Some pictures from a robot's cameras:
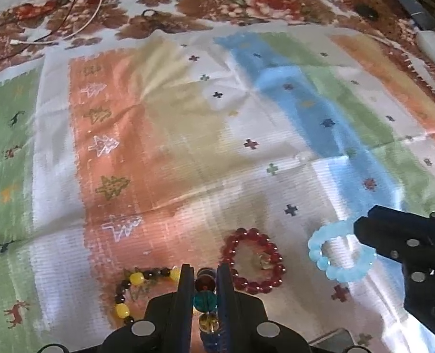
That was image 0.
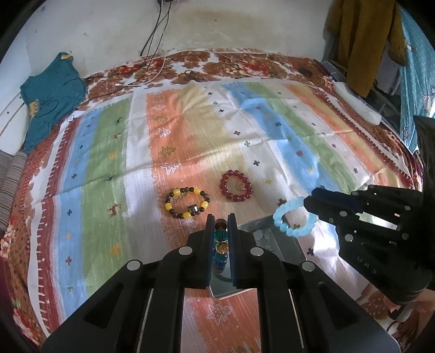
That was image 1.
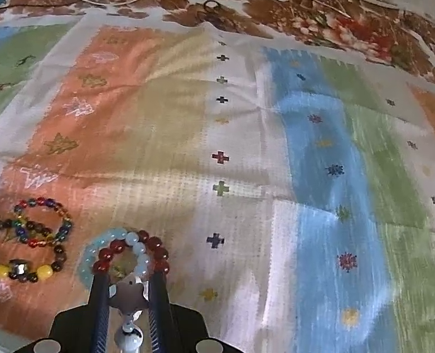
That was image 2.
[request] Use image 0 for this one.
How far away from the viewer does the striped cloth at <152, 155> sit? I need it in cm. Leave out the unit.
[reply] 37.1
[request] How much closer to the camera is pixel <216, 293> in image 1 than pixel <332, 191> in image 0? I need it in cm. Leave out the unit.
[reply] 14.4
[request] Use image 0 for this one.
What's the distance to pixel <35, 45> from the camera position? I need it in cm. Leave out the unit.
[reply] 54.4
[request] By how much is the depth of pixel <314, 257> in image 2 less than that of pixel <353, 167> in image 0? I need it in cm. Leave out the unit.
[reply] 7.0
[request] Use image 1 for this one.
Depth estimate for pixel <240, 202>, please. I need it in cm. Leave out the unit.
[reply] 32.7
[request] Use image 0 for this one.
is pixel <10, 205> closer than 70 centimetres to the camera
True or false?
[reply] True.
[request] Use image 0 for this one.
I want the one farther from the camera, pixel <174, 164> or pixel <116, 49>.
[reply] pixel <116, 49>
